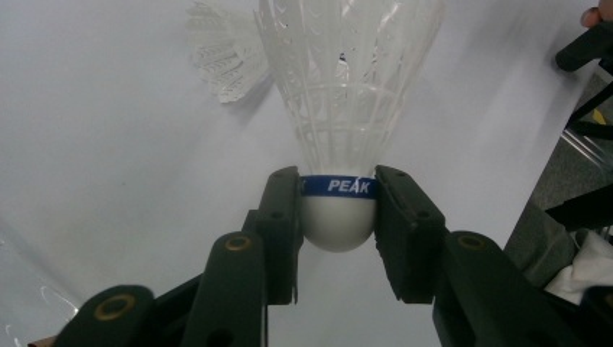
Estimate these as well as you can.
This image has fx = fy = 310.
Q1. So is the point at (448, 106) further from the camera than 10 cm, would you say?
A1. Yes.

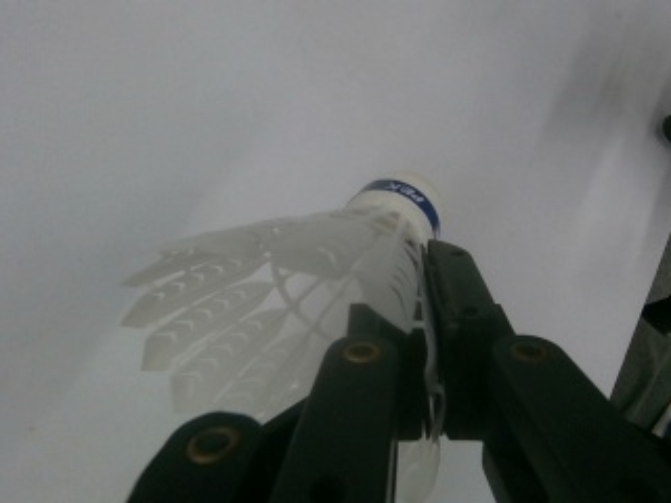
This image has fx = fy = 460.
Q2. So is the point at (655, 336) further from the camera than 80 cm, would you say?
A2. No.

